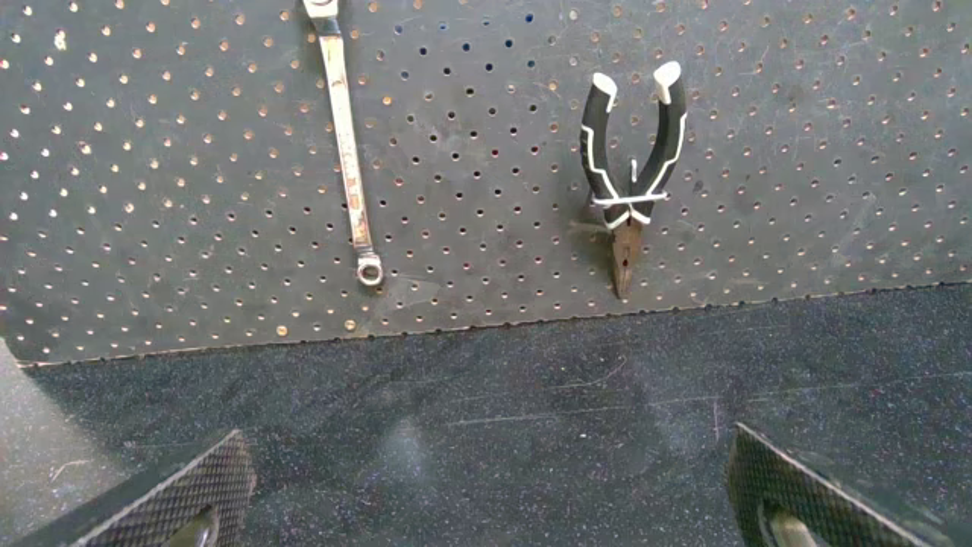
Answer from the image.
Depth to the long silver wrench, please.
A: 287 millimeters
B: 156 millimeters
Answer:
A
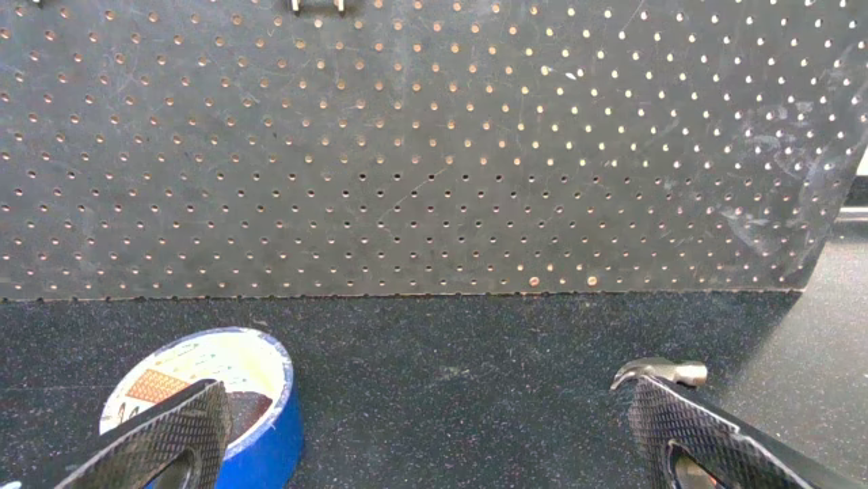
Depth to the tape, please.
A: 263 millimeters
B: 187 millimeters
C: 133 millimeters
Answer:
A
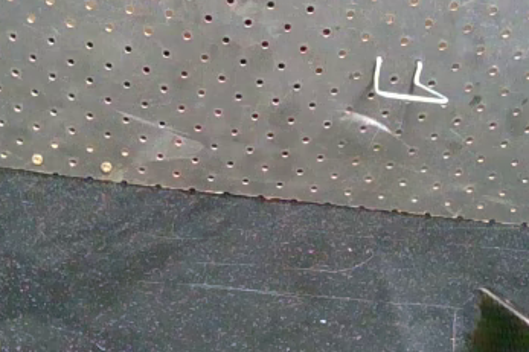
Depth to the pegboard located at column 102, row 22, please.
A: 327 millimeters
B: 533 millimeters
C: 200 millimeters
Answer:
A
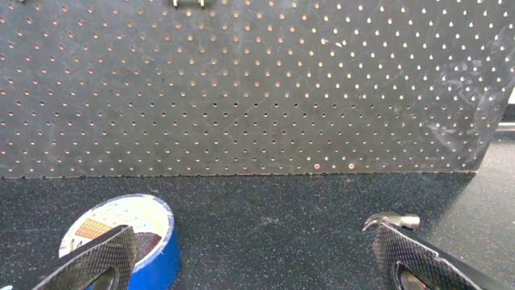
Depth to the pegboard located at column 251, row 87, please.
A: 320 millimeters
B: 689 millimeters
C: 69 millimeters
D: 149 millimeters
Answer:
A
